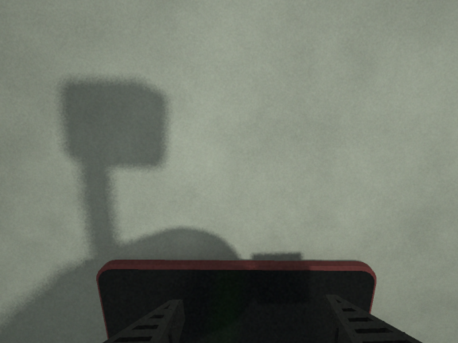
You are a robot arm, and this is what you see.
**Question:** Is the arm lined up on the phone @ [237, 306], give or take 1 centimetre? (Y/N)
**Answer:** N

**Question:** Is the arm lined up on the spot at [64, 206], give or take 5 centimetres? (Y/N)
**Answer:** N

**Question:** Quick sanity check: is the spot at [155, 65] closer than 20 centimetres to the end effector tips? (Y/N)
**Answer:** Y

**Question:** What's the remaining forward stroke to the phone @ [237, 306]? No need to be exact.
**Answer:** about 3 centimetres

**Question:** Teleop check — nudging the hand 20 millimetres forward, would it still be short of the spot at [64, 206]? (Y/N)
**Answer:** Y

